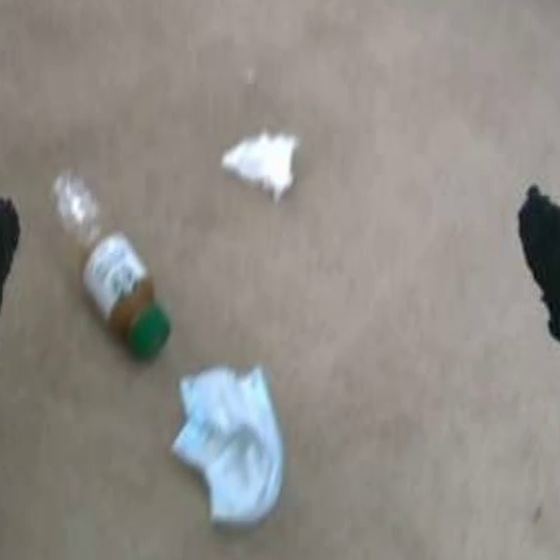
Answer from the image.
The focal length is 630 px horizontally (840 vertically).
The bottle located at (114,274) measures 5.4 centimeters across.
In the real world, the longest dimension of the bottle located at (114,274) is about 20.3 centimeters.
